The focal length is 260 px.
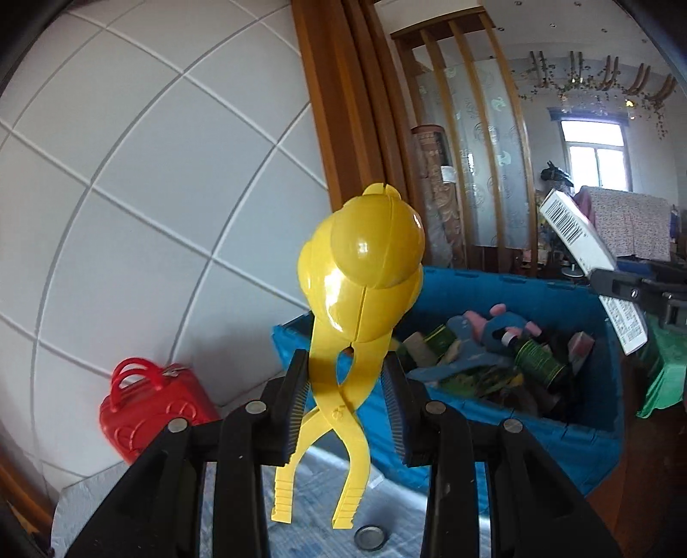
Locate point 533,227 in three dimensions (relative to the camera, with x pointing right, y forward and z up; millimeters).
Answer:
(1054, 1144, 348)

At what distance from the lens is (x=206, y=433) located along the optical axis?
6.7 cm

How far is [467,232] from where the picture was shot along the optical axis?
1456 millimetres

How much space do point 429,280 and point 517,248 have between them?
106.9cm

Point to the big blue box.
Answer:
(593, 434)

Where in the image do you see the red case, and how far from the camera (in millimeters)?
(150,412), 418 millimeters

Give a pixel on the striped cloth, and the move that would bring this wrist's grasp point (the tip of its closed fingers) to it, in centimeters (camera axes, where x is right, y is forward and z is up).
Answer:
(314, 485), offset (-5.9, 31.1, -37.4)

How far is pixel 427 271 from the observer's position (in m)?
0.65

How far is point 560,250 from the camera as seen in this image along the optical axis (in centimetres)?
274.5

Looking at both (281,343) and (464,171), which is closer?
(281,343)

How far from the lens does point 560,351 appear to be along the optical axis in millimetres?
354

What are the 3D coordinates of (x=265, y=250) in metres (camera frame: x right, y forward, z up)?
(-0.241, 0.801, 0.128)

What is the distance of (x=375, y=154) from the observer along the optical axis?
34.18 inches

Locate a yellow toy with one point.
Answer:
(365, 275)

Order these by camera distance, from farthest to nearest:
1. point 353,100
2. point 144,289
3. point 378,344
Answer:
point 353,100, point 144,289, point 378,344

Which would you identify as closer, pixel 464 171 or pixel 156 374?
pixel 156 374

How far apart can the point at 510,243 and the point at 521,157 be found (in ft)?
1.71

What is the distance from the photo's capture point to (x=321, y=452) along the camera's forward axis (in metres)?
0.52

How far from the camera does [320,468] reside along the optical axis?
0.48 m

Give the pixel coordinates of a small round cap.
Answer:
[370,538]

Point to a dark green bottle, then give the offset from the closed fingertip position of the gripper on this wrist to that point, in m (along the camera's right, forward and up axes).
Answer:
(539, 361), offset (0.312, 0.191, -0.077)

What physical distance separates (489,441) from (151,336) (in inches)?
30.06

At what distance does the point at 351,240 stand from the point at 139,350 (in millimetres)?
737
